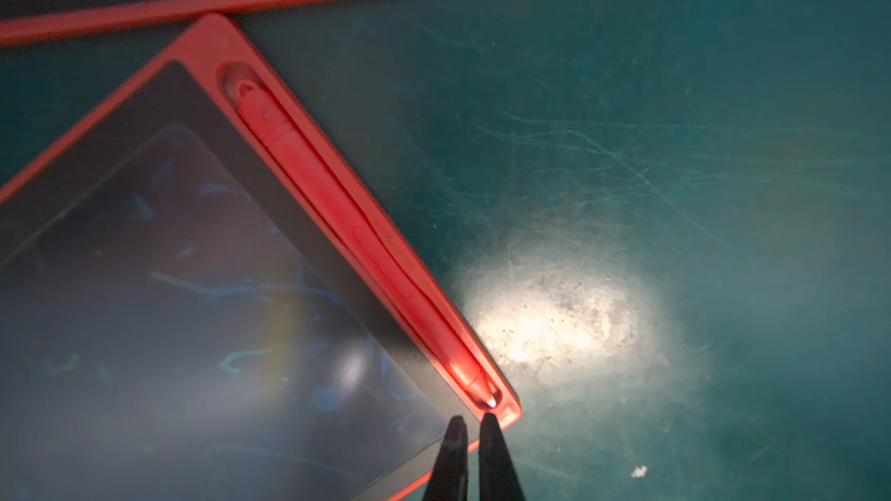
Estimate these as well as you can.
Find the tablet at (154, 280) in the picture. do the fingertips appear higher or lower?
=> lower
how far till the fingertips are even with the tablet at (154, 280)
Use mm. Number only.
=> 15
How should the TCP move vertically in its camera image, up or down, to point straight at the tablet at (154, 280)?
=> up
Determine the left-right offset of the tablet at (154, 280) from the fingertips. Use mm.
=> 89 left
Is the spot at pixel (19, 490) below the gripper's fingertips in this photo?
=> yes
